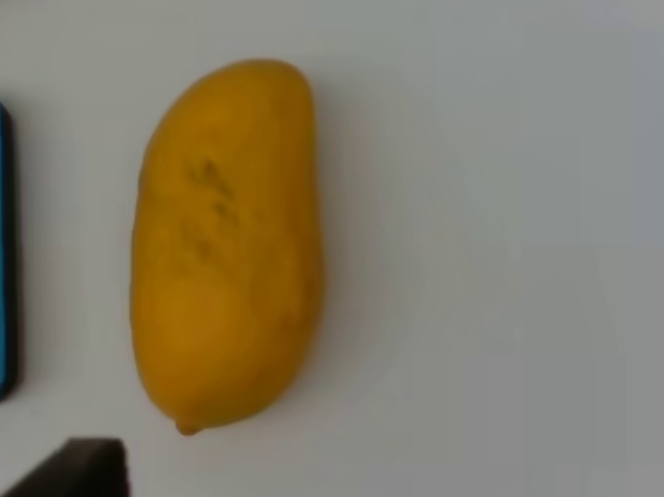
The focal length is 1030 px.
Suppose a toy car drives from the mango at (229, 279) straight to the photo's left side. Does it have to cross the middle of the photo?
A) no B) yes
Answer: A)
Which direction of camera yaw, left or right, would take the mango farther from the middle of the image?
A) left B) right
Answer: B)
